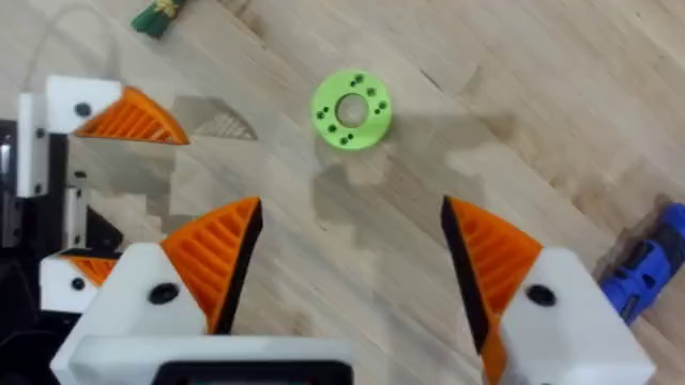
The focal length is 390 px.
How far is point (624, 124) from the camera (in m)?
0.44
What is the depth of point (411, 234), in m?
0.47
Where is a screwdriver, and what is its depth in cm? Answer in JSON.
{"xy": [648, 268], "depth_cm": 42.3}
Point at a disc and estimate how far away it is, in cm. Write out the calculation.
Position in the image: (351, 108)
Edges: (311, 109), (390, 109)
Size in the image = 390 − 311 = 79 px
Real size ≈ 8.6 cm
Distance = focal length × real size ÷ size in the image = 390 × 8.6 ÷ 79 = 42.5 cm
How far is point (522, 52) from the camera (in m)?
0.43
